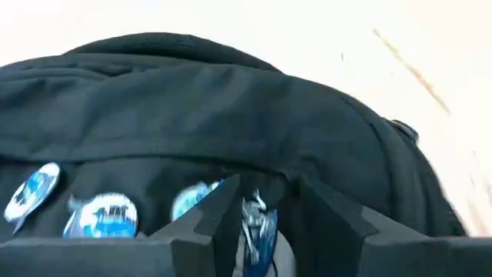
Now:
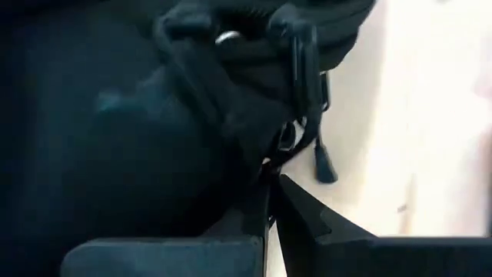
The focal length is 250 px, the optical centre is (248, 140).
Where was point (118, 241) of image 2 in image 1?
on the gripper
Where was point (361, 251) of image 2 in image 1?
on the gripper
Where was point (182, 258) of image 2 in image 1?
on the gripper
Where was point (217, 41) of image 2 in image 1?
out of view
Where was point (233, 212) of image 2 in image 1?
on the gripper
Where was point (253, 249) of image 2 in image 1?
on the gripper
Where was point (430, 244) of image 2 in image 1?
on the gripper
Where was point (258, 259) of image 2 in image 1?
on the gripper
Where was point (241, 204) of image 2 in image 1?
on the gripper
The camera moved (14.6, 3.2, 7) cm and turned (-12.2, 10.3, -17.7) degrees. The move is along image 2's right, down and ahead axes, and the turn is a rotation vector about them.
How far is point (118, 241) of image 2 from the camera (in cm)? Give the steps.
In image 1: it moves with the camera, so can't triangulate
Depth by eye ≈ 3.5 cm
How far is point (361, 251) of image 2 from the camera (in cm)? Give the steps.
In image 1: it moves with the camera, so can't triangulate
Depth by eye ≈ 3.8 cm
